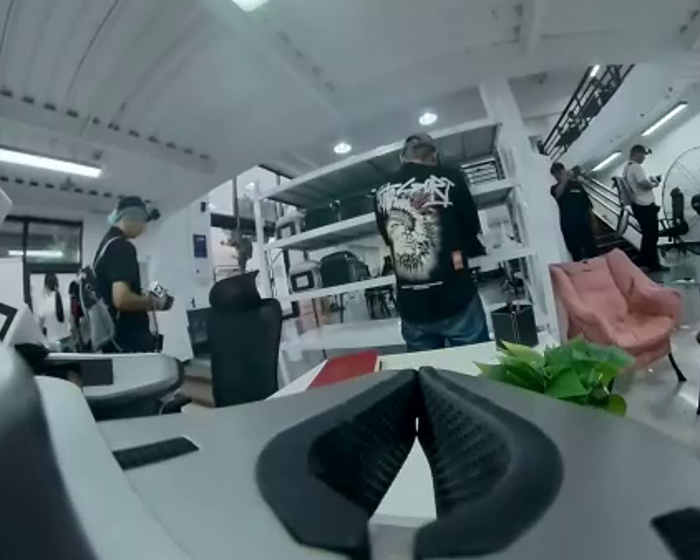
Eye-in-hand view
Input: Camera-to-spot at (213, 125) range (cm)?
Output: 253.3 cm
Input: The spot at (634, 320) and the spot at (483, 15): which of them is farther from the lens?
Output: the spot at (483, 15)
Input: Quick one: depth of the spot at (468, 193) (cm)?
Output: 98.8 cm
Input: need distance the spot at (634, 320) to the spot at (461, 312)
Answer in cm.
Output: 132.9 cm
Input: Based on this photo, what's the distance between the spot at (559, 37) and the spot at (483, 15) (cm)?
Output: 91.0 cm
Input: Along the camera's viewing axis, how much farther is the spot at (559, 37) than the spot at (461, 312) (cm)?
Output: 17.7 cm
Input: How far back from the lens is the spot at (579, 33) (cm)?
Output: 105.6 cm
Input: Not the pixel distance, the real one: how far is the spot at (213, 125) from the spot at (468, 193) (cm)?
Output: 297.5 cm
